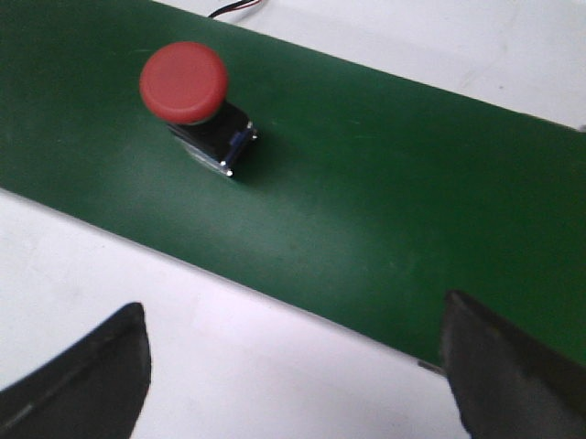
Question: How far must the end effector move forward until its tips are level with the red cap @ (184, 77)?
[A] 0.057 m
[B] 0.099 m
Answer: [B] 0.099 m

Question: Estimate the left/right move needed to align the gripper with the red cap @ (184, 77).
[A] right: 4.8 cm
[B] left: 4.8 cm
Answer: [B] left: 4.8 cm

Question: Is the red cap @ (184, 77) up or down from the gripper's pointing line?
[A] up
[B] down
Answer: [A] up

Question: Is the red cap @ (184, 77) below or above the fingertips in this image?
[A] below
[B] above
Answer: [B] above

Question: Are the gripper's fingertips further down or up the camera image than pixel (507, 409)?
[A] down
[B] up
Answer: [B] up

